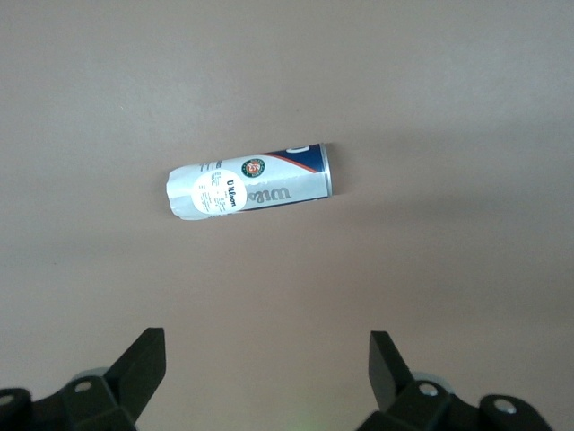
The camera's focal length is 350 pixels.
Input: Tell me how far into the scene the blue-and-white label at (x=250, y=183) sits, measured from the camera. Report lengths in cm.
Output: 43.9cm
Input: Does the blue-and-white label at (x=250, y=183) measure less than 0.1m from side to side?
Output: yes
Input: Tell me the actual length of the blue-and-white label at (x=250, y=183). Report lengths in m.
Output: 0.211m
